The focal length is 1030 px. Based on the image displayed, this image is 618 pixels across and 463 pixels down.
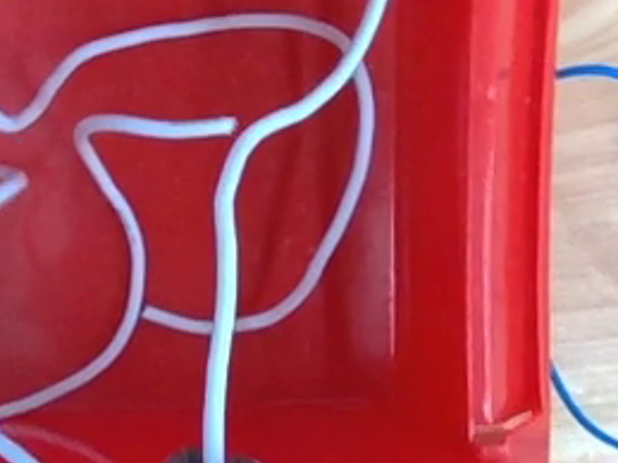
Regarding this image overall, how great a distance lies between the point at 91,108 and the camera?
0.731 feet

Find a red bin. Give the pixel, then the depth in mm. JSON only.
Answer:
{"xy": [518, 206], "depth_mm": 196}

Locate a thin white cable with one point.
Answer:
(220, 325)

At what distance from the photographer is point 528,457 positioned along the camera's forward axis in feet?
0.660

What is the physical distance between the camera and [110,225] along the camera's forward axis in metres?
0.225

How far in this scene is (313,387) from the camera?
9.19 inches

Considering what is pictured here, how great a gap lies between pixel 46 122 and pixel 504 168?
0.096 metres

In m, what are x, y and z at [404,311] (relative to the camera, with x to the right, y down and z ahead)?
(0.020, 0.017, 0.220)

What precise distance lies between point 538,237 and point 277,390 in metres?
0.069

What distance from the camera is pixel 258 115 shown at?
228 millimetres

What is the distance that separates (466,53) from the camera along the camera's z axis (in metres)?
0.190

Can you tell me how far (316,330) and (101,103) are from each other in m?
0.068

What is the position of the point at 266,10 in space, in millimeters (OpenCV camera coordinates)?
(-10, -46, 226)

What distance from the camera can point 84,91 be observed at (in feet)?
0.729

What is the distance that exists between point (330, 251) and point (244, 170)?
2.6cm

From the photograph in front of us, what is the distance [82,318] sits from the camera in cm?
22.6
